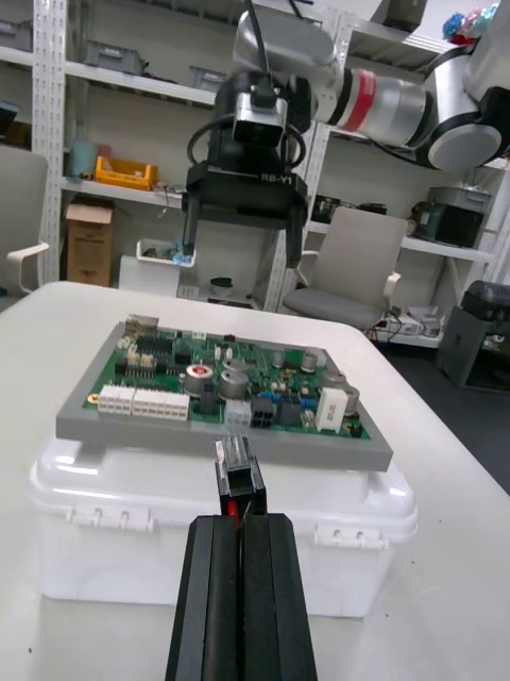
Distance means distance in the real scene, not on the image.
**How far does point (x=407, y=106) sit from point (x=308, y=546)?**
46.7 cm

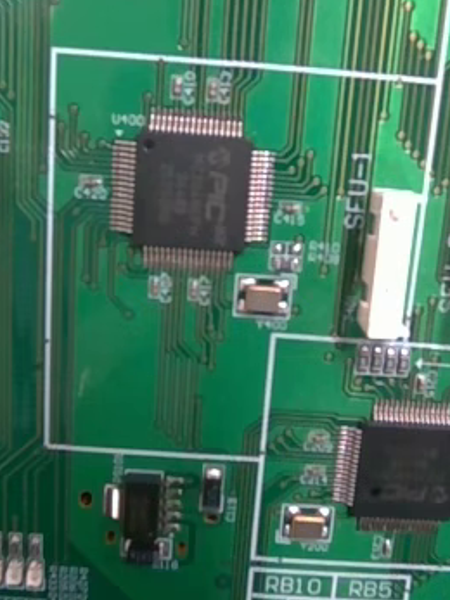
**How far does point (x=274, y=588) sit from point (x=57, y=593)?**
2.2 cm

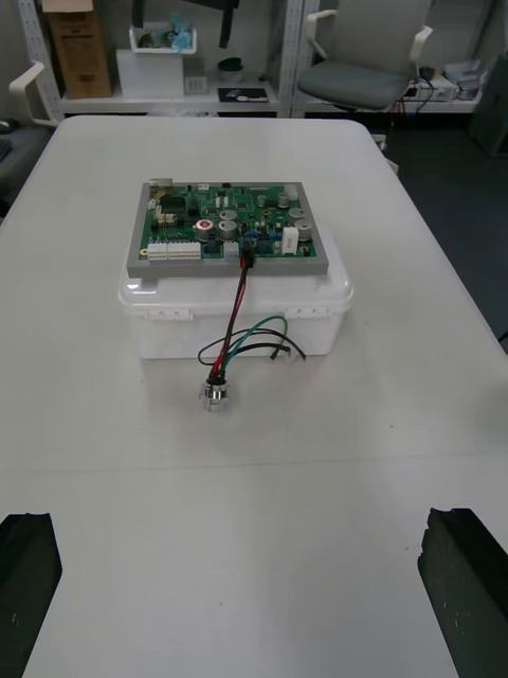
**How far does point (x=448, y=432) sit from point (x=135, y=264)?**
37.3 cm

